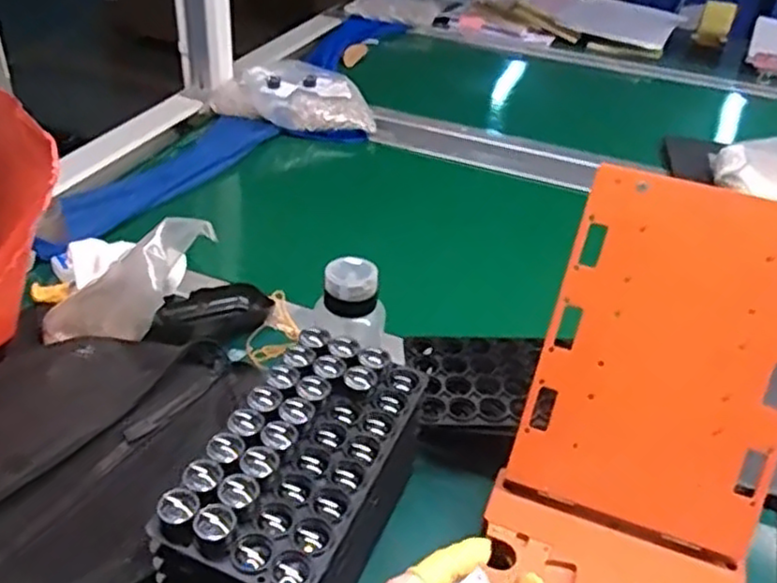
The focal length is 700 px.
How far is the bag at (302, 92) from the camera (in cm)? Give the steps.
Edges: (208, 104), (372, 109)
Real span ≈ 25.5 cm
Span in pixels = √((372 − 208)² + (109 − 104)²) = 164 px
Distance = focal length × real span / span in pixels = 700 × 25.5 / 164 = 108.8 cm
